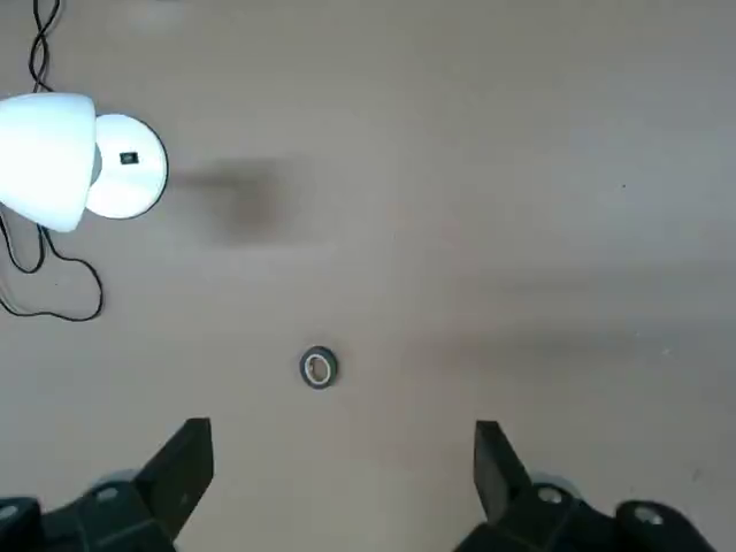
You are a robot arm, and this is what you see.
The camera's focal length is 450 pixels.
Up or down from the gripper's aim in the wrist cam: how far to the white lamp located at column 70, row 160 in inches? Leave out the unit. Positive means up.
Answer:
+4.7
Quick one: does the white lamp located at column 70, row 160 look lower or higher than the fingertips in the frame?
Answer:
higher
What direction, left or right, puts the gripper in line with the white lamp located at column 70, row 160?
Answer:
left
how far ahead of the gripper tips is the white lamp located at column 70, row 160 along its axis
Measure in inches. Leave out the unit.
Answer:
7.2
